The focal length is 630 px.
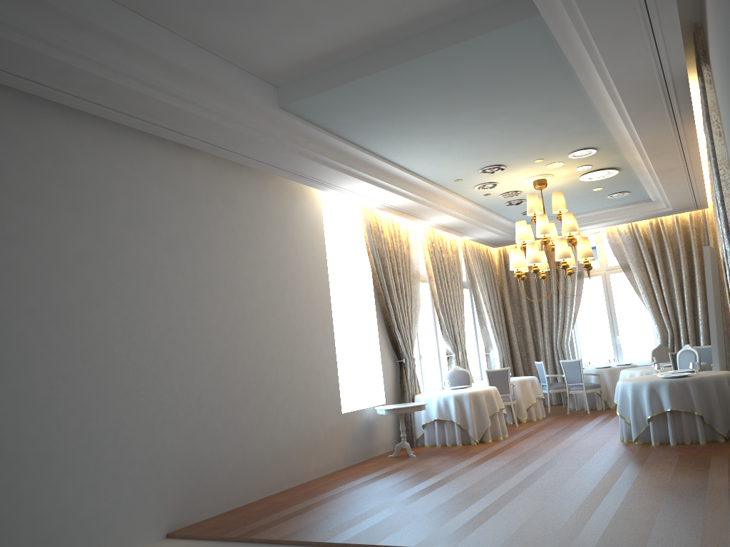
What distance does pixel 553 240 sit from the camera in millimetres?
10401

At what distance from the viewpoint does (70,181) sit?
593 cm

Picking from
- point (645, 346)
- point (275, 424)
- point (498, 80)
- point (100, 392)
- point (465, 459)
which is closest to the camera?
point (100, 392)

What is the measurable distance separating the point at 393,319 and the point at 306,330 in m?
2.35

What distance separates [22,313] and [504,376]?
8.79 m

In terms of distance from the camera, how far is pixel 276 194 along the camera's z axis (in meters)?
8.77

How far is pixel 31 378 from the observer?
17.4 ft

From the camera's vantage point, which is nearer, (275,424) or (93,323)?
(93,323)

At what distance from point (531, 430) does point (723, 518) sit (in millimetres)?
6303

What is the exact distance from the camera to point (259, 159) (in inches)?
304

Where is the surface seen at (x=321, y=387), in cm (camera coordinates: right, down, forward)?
(-62, 162, 895)

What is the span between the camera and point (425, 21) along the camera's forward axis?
234 inches

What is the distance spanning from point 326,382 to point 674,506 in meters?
4.94

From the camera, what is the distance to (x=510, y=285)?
16.3m

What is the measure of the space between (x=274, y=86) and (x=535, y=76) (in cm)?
283

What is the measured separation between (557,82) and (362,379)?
19.1ft

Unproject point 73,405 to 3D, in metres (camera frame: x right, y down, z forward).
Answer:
(-2.58, 1.17, 5.59)

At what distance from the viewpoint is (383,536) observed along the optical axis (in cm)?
531

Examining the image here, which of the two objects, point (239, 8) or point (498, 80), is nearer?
point (239, 8)

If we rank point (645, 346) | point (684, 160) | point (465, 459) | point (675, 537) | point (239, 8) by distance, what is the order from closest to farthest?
1. point (675, 537)
2. point (239, 8)
3. point (465, 459)
4. point (684, 160)
5. point (645, 346)

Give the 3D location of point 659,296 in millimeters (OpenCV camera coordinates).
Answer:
(6659, 523, 14281)

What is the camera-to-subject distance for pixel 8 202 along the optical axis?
537 cm

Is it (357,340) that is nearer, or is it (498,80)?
(498,80)
